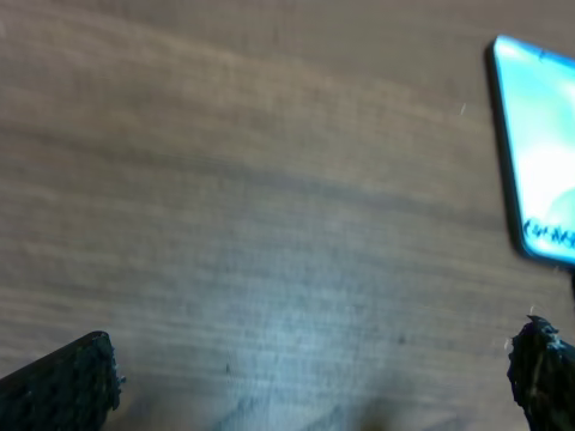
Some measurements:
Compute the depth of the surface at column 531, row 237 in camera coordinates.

Somewhere near 7.0 in.

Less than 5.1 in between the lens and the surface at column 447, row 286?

No

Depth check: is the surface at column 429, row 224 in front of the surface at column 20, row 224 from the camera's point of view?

No

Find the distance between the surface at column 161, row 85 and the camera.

Looks like 7.0 in.

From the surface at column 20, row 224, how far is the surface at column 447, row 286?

Roughly 6.5 in.

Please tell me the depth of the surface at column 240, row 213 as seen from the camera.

It's about 6.2 in away.

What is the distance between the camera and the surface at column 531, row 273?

Roughly 7.0 in from the viewpoint.

